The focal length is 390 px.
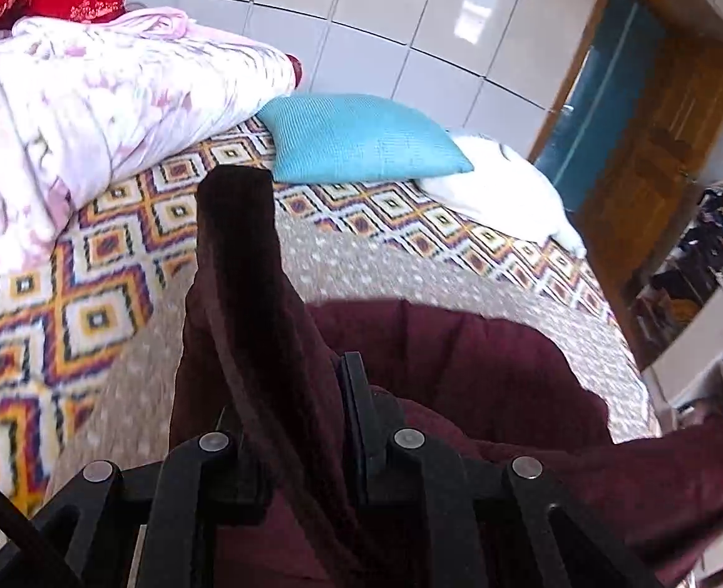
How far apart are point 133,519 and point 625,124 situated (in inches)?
146.92

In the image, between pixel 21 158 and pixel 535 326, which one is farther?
pixel 535 326

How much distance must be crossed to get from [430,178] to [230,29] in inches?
60.70

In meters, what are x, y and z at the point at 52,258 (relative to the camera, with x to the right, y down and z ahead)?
(-0.410, -0.041, 0.393)

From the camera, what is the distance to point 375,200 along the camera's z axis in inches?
31.42

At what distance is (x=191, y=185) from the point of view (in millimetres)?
622

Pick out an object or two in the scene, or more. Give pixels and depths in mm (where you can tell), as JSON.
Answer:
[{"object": "teal cushion", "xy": [358, 139], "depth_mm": 735}, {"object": "wooden door", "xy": [659, 111]}, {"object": "pink floral quilt", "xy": [2, 143], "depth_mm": 265}, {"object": "bedspread", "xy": [114, 299], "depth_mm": 399}, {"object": "bed", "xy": [114, 343], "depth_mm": 359}]

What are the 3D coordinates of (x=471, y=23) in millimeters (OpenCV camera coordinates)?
(616, -1362, 1570)

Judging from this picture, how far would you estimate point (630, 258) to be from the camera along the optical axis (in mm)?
2313

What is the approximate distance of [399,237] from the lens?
72.0 centimetres

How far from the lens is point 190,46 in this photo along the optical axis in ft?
2.224

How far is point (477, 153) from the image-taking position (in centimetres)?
84.9

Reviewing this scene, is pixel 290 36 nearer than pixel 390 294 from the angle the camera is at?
No

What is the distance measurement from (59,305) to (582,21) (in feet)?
8.113

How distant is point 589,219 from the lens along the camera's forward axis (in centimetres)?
285.2

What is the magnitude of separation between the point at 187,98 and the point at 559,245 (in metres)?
0.996

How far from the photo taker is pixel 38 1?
0.461m

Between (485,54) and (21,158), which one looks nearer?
(21,158)
